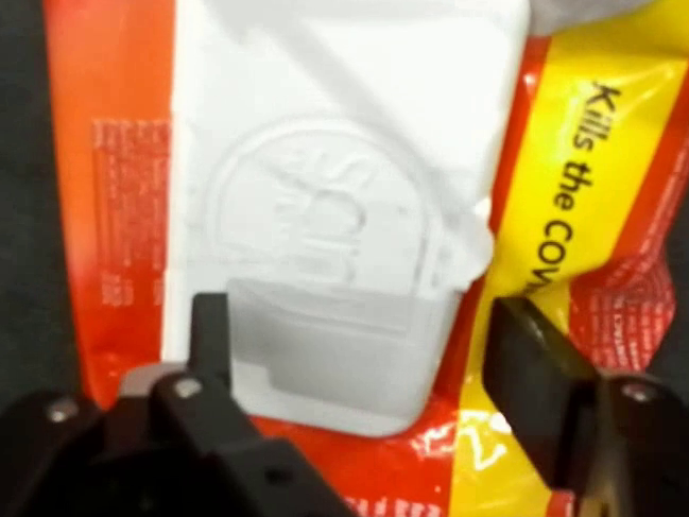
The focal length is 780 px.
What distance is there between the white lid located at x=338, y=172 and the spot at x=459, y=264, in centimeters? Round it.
around 3 centimeters

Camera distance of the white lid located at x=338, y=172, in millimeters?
around 161 millimeters

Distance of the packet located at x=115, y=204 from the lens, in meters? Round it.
around 0.17 meters

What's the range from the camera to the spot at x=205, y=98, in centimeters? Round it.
around 16 centimeters

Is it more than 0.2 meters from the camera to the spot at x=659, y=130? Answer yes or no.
no

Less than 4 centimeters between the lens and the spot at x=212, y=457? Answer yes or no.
no

